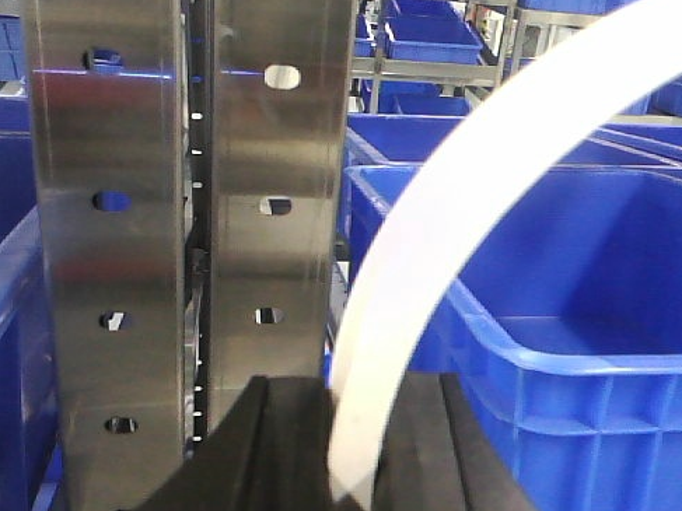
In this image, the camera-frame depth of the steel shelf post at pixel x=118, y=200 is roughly 24 centimeters.
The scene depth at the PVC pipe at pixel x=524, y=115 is 9 centimeters.
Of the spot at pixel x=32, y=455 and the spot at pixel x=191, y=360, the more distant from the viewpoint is the spot at pixel x=32, y=455.
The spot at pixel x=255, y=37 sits 23 centimeters from the camera.
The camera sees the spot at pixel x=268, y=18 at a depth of 22 centimeters.
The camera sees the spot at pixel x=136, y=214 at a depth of 24 centimeters.
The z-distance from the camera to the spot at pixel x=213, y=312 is 27 centimeters.
